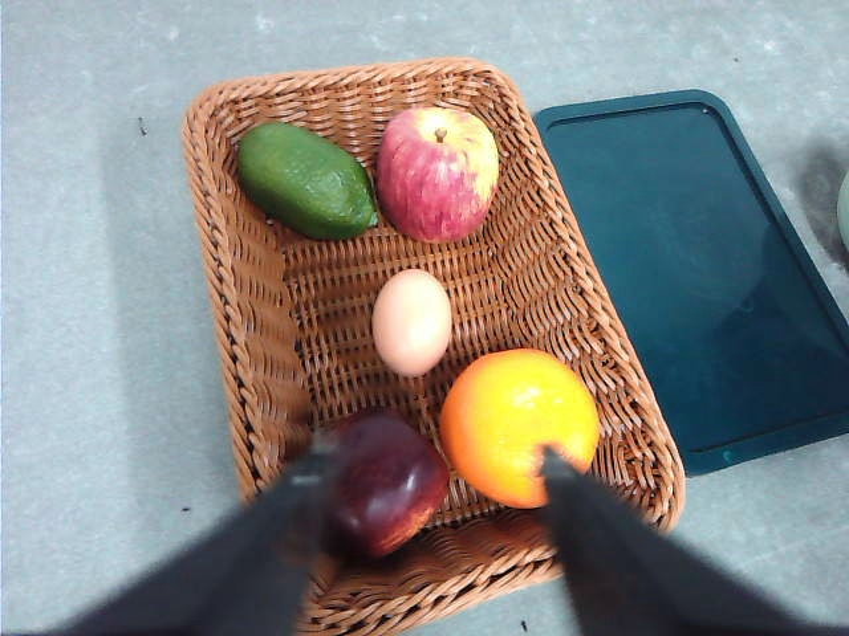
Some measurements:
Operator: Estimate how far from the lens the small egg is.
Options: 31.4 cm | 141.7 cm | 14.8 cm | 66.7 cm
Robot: 31.4 cm
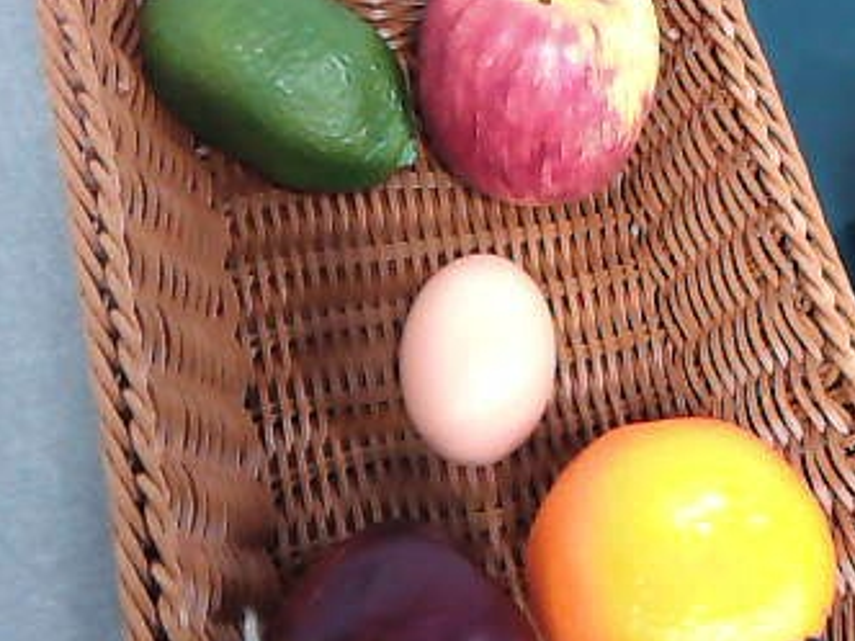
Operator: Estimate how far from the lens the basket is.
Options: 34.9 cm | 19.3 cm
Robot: 34.9 cm
